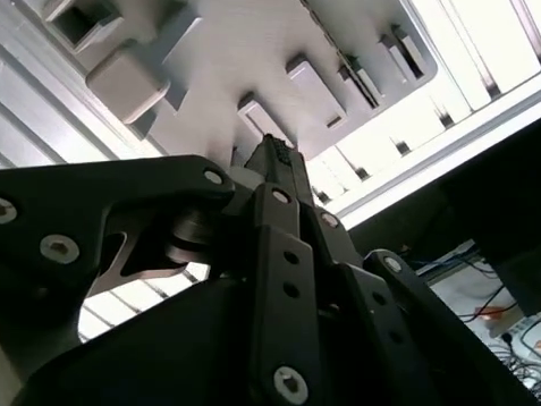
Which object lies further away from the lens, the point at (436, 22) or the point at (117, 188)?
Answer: The point at (436, 22), it's more distant.
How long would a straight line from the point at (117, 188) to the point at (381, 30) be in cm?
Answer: It comes to 28.0 centimetres.
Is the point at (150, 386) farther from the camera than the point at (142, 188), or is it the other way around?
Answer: The point at (142, 188), it's more distant.
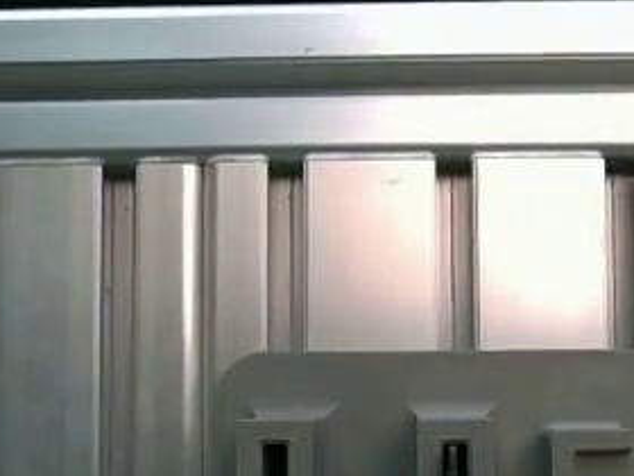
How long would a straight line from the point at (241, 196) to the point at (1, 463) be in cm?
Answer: It comes to 8.3 centimetres.
